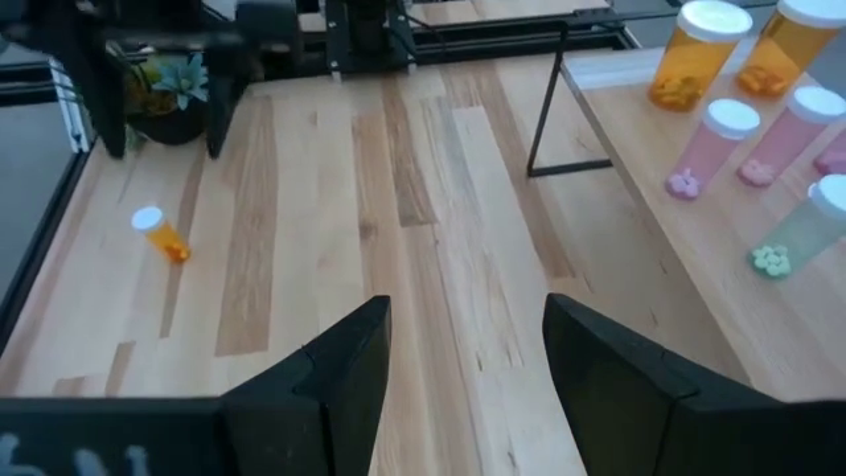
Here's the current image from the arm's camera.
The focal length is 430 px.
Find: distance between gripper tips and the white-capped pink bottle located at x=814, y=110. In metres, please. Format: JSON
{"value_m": 0.26}
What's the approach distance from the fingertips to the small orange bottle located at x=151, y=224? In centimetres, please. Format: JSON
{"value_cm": 26}
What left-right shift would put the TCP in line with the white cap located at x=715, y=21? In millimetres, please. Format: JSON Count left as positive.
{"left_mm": -181}
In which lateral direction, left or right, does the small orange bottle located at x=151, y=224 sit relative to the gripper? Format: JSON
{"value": "left"}
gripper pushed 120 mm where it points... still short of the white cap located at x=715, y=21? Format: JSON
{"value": true}
